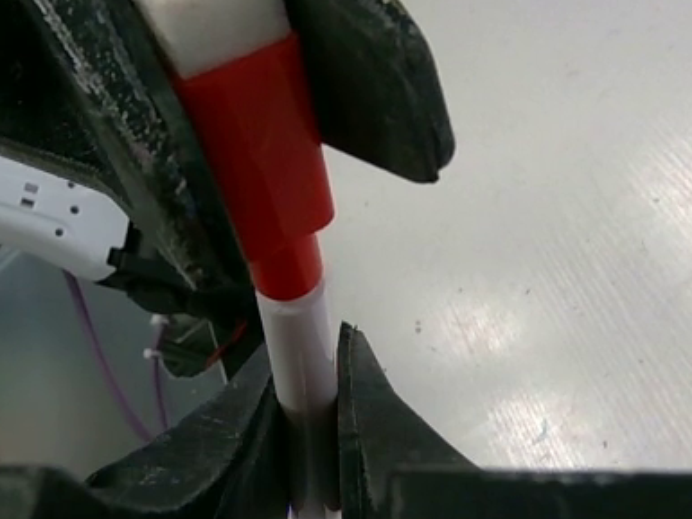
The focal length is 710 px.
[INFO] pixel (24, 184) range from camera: 453 millimetres
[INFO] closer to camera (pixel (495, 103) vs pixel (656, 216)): pixel (656, 216)
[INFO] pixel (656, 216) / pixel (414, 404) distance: 203 millimetres
